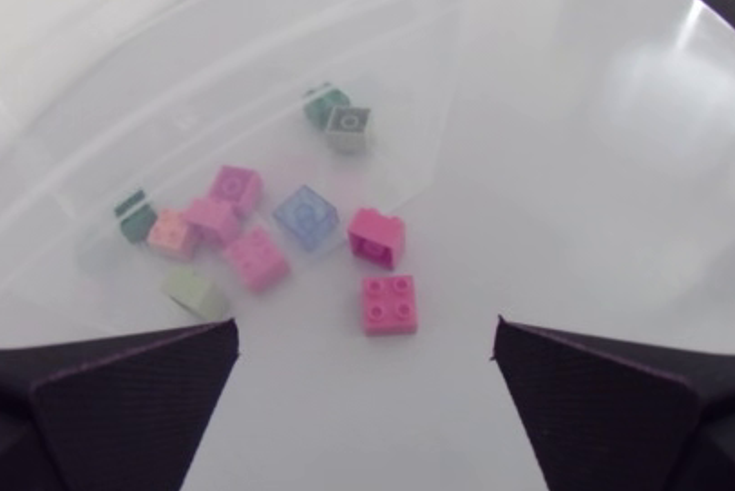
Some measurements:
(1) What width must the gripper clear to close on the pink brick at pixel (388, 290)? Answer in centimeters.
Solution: The physical width of the pink brick at pixel (388, 290) comes out to 3.1 cm.
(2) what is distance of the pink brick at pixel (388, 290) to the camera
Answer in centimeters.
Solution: From the viewpoint of this photo, the pink brick at pixel (388, 290) is 24.3 cm away.
